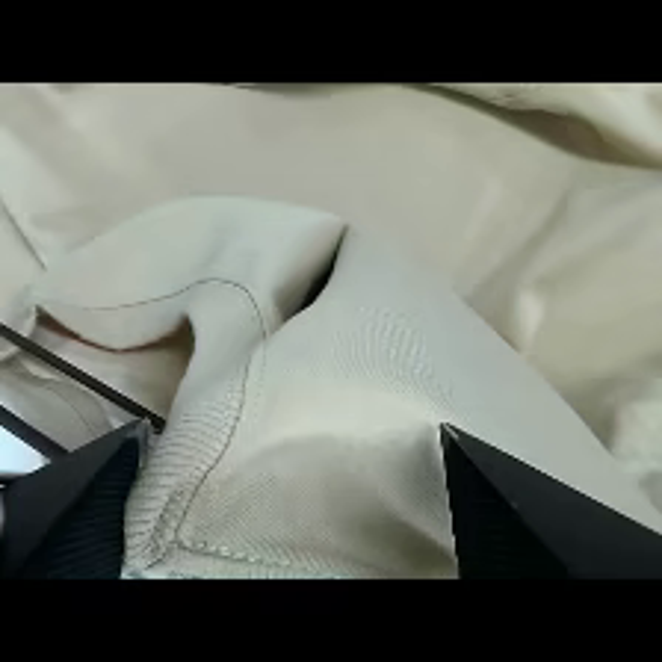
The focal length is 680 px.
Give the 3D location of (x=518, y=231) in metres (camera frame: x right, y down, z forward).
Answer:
(0.139, -0.081, 0.407)

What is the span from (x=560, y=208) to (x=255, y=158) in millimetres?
185

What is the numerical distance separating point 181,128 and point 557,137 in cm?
22.5

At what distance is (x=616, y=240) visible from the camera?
1.270ft

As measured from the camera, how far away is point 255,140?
41.8 cm

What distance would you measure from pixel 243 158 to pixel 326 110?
2.29 inches

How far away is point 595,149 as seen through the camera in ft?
1.307

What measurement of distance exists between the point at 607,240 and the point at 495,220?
63mm

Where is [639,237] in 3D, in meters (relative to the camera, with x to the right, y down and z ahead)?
(0.199, -0.073, 0.385)

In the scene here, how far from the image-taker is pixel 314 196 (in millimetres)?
416

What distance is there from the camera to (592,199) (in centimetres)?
39.6

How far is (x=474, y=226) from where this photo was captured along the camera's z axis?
41.1 cm

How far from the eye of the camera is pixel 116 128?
0.415 m

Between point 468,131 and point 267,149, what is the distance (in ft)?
0.398

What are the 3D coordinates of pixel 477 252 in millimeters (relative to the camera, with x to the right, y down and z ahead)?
(115, -69, 411)

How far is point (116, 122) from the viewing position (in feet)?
1.363

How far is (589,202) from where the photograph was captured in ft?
1.299
